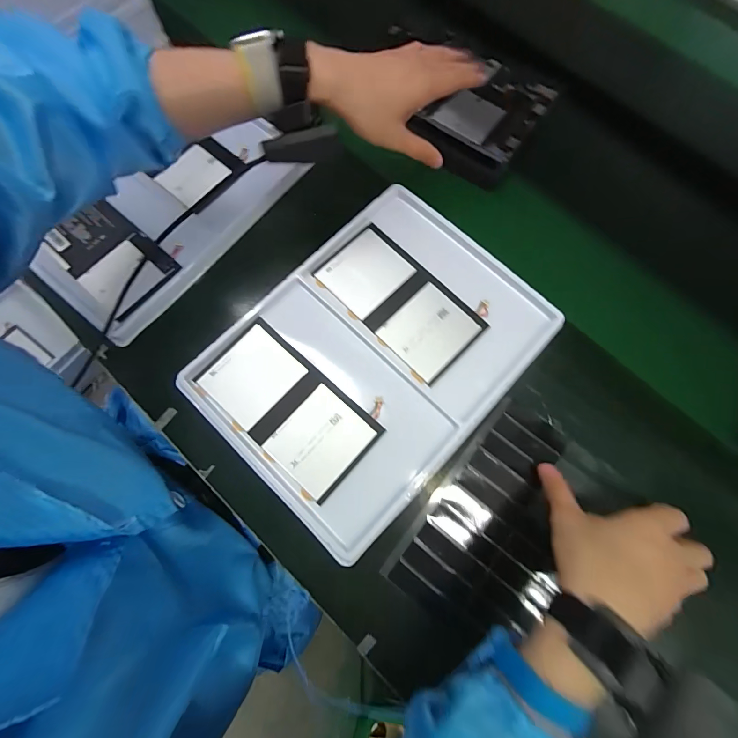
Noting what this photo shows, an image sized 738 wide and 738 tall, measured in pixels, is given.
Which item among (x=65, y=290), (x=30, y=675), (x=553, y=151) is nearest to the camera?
(x=30, y=675)

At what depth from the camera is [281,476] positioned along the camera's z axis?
327 mm

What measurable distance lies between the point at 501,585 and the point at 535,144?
1.699 ft

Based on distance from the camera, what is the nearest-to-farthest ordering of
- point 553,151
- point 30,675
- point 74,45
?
point 30,675 → point 74,45 → point 553,151

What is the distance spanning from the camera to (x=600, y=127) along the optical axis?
48.1cm

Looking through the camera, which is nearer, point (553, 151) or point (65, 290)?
point (65, 290)

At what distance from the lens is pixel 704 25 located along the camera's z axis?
555mm

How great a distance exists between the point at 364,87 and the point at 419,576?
44.7 centimetres

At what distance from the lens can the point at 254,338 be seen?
22.31 inches

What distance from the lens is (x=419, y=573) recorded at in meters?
0.33

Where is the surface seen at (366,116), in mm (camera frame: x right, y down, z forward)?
(-2, -231, 321)

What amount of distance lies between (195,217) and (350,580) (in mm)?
430

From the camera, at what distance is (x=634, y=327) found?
39.7 centimetres

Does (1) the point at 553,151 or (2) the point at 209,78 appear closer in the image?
(2) the point at 209,78

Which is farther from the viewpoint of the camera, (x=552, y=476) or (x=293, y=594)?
(x=293, y=594)

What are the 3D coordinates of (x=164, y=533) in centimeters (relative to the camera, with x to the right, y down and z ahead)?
(-17.7, 14.2, 30.5)

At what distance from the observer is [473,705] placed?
227mm

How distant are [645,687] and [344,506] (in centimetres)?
22.9

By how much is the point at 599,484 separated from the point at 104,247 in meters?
0.59

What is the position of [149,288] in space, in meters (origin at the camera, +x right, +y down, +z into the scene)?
(-0.247, -0.091, 0.395)

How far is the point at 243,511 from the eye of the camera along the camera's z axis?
0.35 metres

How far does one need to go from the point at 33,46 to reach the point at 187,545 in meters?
0.40

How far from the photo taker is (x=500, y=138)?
17.43 inches
